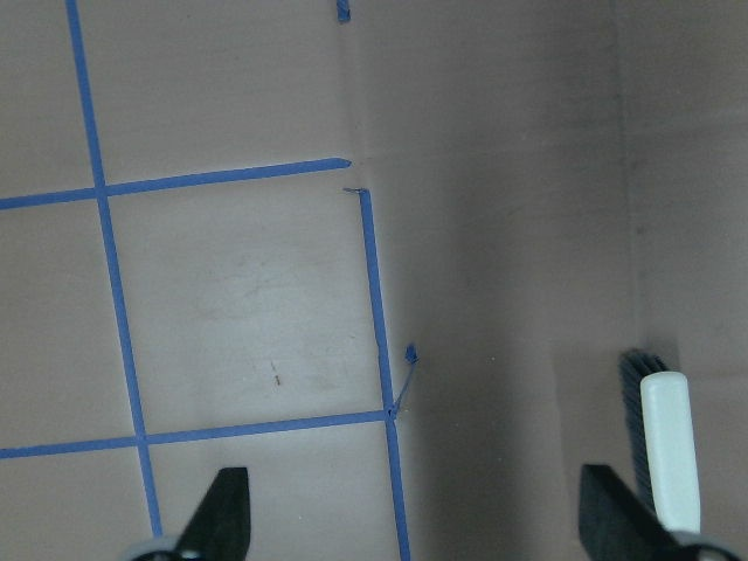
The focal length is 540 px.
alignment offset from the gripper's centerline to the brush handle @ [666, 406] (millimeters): 228 right, then 79 down
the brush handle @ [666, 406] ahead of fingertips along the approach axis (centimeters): 29
